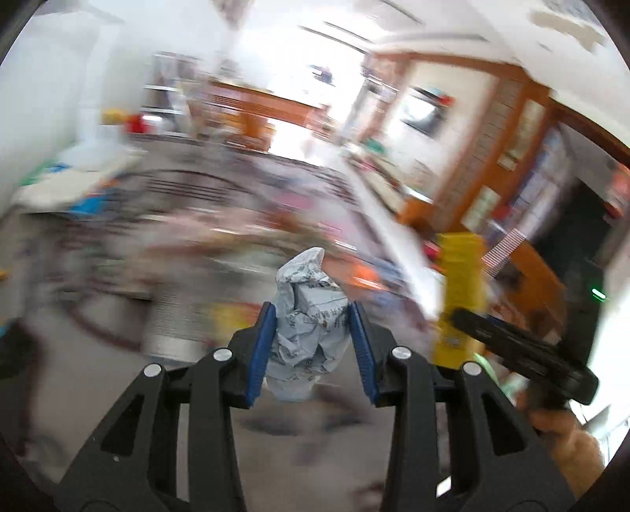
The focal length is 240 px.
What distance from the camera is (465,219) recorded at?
7.149ft

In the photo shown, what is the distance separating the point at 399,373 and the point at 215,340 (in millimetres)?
173

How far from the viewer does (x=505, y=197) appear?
1716 millimetres

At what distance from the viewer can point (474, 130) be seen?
6.512 ft

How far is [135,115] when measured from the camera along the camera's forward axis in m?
0.739

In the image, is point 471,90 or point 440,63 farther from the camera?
point 440,63

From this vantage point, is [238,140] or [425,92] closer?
[238,140]

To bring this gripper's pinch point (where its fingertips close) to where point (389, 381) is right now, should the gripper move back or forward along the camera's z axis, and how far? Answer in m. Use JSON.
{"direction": "back", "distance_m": 0.062}

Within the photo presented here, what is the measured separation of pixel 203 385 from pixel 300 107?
83.0 centimetres

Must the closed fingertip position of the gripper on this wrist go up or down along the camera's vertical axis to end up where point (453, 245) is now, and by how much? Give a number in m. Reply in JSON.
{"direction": "up", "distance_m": 0.037}

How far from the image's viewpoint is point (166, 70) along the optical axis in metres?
0.723

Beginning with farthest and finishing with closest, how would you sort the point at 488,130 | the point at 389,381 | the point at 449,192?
the point at 449,192, the point at 488,130, the point at 389,381

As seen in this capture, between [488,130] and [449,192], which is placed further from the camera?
[449,192]

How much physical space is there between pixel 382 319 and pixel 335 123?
515.6cm

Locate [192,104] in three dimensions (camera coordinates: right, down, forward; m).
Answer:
(-0.697, -0.826, 1.098)

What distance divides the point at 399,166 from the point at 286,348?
359.3 centimetres

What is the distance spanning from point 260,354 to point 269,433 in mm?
174

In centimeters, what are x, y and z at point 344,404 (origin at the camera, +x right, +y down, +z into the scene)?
(3.6, 17.9, 23.3)

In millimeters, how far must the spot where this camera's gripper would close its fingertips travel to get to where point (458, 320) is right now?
137

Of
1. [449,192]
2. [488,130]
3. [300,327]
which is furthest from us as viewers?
[449,192]

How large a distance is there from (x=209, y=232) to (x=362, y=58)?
5.836m

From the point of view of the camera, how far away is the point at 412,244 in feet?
7.947

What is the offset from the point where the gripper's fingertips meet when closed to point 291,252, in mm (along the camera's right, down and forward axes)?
(-26, -29, 169)

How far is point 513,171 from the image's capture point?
1.623m

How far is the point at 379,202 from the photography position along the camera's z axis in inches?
117.54

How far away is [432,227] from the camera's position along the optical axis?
8.295ft

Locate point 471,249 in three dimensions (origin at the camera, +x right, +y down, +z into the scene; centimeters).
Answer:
(14.2, 0.2, 18.4)
